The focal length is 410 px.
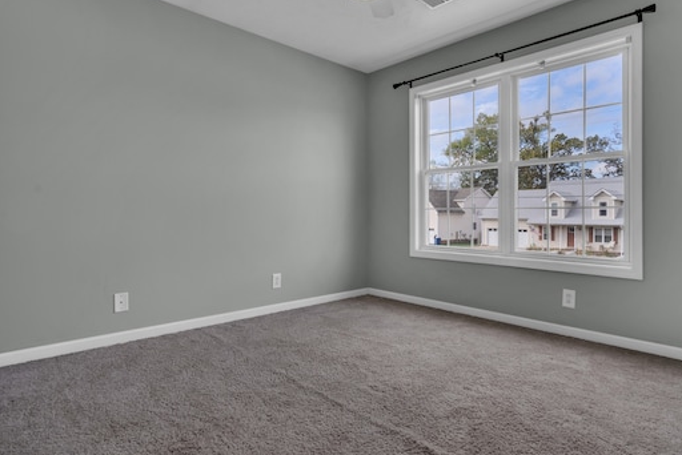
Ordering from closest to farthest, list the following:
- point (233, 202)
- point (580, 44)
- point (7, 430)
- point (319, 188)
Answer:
point (7, 430)
point (580, 44)
point (233, 202)
point (319, 188)

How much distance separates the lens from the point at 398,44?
3937mm

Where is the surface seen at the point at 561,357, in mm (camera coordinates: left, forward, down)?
(-1448, 2671, 851)

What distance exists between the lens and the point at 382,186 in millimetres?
4608

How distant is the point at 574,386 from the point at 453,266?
5.80 ft

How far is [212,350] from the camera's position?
2.89 metres

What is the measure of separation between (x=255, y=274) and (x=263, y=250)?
0.23m

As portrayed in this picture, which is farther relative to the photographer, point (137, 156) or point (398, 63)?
point (398, 63)

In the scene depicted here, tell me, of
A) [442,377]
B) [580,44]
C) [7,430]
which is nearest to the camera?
[7,430]

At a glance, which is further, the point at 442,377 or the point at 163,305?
the point at 163,305

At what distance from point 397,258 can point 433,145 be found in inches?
49.5

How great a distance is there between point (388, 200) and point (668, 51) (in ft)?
8.82

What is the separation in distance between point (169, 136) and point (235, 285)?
53.0 inches

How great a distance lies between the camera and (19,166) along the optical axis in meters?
2.63

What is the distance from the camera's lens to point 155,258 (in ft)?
10.5

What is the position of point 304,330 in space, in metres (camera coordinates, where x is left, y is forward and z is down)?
(0.29, 3.36, 0.82)

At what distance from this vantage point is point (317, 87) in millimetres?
4275

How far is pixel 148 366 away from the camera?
8.54 ft

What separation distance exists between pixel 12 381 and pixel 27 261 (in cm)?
71

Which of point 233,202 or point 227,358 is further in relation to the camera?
point 233,202

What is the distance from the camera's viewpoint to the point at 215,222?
3547 millimetres

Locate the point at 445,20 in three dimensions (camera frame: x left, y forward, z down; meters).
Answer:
(-0.89, 3.41, -1.75)

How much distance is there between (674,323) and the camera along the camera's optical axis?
2610 millimetres
